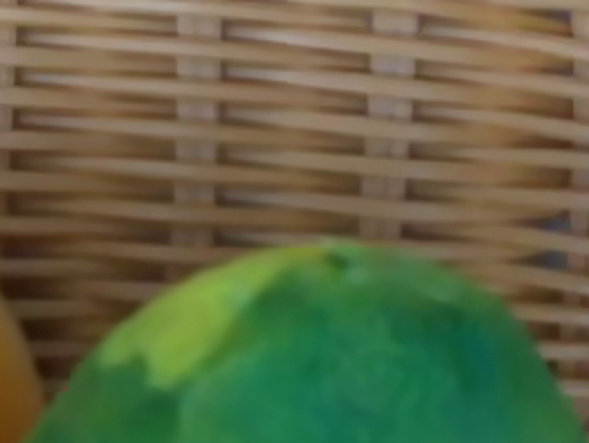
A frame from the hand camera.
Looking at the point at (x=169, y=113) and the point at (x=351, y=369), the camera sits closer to the point at (x=351, y=369).
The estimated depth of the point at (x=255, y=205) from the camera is 17 cm.
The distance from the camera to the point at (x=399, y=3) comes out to 17 cm.
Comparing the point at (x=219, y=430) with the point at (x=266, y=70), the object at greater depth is the point at (x=266, y=70).
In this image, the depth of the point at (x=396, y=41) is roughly 17 cm.
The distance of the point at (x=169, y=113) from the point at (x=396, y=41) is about 3 cm.
